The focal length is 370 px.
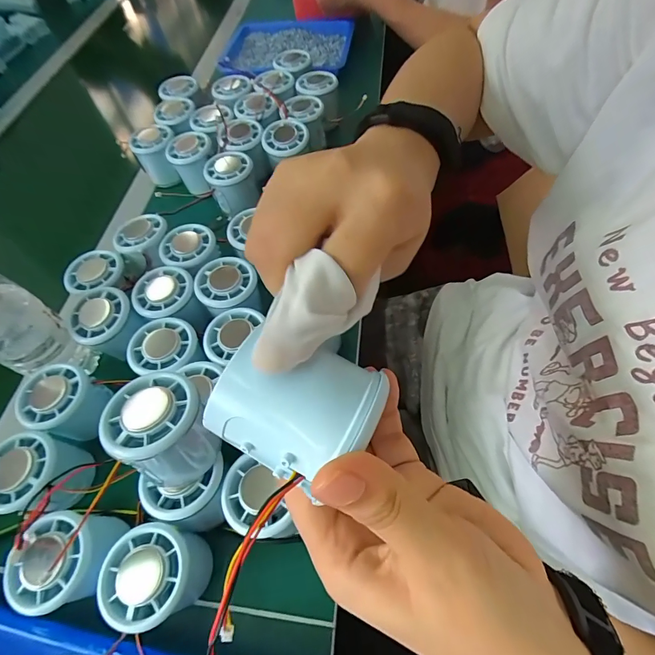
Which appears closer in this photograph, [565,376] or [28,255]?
[565,376]

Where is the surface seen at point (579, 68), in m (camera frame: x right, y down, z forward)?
(0.157, -0.161, 0.227)

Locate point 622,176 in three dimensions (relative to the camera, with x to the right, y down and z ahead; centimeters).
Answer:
(18.6, -9.6, 23.1)

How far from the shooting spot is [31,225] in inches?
36.18

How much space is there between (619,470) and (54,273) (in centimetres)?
126.7

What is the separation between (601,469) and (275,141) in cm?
44.3

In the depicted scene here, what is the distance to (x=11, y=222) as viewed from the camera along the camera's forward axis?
883 millimetres

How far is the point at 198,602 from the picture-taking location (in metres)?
0.27

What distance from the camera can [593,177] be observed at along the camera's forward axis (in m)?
0.26

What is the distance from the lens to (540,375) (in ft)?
1.03

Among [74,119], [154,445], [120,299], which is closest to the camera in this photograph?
[154,445]

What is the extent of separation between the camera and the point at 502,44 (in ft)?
0.85

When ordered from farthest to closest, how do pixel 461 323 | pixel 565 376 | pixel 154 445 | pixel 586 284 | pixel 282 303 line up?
pixel 461 323 → pixel 565 376 → pixel 586 284 → pixel 154 445 → pixel 282 303

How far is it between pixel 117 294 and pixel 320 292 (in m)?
0.28

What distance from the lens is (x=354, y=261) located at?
0.14m

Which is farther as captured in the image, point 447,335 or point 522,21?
point 447,335

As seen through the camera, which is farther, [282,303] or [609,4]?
[609,4]

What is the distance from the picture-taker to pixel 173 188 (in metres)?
0.52

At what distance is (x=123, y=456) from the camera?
20.4 centimetres

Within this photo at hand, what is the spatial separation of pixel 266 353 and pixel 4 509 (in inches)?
10.97

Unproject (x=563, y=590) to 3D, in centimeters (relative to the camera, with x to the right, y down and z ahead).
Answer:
(10.1, 11.3, 15.7)

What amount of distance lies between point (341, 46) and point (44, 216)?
2.697 ft

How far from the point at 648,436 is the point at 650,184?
0.472 ft
